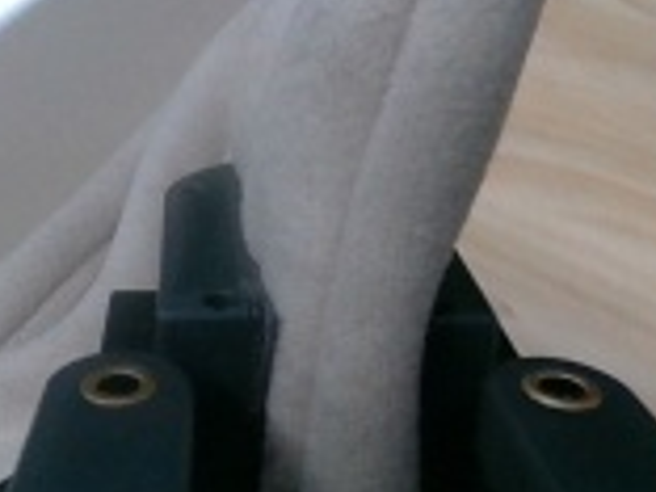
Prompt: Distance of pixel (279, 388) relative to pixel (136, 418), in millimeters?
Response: approx 17 mm

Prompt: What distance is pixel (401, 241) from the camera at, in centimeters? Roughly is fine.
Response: 8 cm or so.

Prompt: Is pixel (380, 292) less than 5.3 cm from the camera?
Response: no

